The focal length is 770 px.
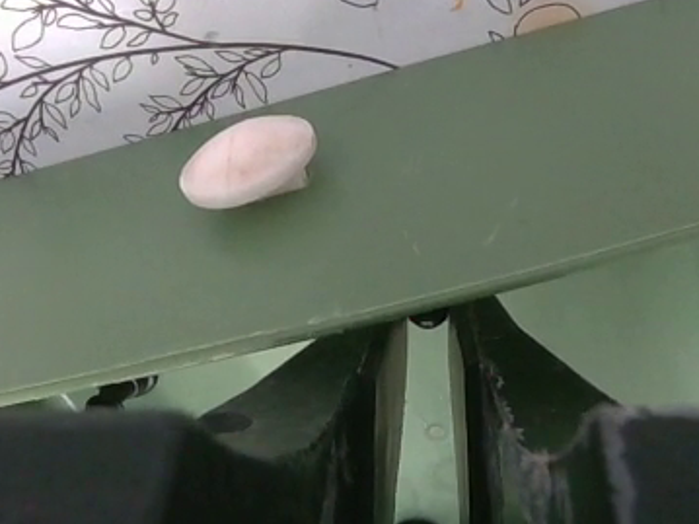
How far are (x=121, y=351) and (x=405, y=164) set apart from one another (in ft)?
0.154

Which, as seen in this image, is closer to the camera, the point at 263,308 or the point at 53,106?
the point at 263,308

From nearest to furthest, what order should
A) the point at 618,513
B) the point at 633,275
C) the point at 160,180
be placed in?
the point at 618,513, the point at 160,180, the point at 633,275

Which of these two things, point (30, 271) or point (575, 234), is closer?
point (575, 234)

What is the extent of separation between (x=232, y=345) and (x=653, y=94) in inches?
2.68

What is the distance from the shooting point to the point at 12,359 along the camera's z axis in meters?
0.111

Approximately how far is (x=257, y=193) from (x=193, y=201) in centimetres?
1.0

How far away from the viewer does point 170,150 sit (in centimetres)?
14.8

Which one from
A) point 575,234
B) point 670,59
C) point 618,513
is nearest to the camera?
point 618,513

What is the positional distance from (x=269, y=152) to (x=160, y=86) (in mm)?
49

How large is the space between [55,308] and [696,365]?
141 millimetres

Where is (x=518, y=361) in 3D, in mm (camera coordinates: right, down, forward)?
(21, 12, 95)

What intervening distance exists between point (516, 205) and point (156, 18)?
8.2 centimetres

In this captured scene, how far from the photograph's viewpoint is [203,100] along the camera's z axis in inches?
5.93

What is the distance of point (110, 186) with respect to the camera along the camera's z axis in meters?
0.145

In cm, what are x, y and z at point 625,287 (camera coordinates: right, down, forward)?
(6.1, 0.6, 16.6)

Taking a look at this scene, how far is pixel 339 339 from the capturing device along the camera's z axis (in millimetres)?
106

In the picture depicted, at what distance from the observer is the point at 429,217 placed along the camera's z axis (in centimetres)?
10.2

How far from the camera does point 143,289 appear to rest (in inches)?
4.45

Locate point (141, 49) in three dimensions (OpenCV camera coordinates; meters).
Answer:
(-0.039, -0.040, 0.146)

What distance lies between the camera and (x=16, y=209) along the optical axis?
0.496ft

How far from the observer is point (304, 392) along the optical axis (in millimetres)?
88

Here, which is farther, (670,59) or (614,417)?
(670,59)
